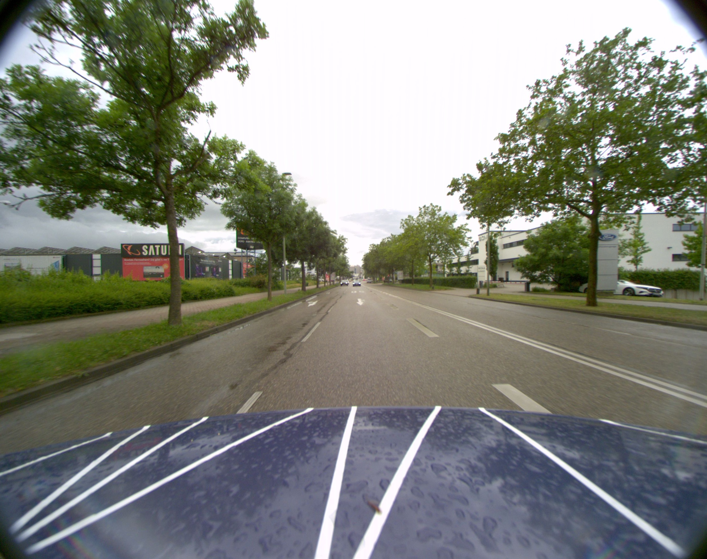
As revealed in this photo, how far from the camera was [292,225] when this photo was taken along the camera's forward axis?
1567 cm

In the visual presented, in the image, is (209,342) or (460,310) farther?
(460,310)

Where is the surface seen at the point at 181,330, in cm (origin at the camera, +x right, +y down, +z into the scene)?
(-523, 145, 748)

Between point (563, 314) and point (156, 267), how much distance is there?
130ft

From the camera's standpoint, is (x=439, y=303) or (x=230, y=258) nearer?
(x=439, y=303)

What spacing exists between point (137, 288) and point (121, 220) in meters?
6.71

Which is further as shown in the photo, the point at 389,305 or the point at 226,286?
the point at 226,286

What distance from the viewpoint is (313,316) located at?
1193 cm

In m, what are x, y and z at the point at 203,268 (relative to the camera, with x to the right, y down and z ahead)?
(-20.78, -1.92, 33.95)

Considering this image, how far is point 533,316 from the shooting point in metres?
10.9

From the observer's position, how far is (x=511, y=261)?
1899 inches

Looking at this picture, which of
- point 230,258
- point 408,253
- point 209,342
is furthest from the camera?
point 230,258

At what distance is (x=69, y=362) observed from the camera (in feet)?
15.4

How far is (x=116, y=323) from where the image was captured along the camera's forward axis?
376 inches

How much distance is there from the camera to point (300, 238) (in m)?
24.8

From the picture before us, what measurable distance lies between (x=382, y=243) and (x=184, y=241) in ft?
149

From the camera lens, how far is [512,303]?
53.9 feet

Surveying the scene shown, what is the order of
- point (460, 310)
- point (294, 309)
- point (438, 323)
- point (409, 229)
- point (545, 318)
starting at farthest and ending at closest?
point (409, 229) > point (294, 309) > point (460, 310) > point (545, 318) > point (438, 323)

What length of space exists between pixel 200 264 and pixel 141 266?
6.28 m

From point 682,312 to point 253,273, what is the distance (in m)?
39.9

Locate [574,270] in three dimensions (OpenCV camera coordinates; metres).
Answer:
(19.90, -1.07, 22.52)

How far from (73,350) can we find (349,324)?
7.07 metres

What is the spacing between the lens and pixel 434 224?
3356 centimetres
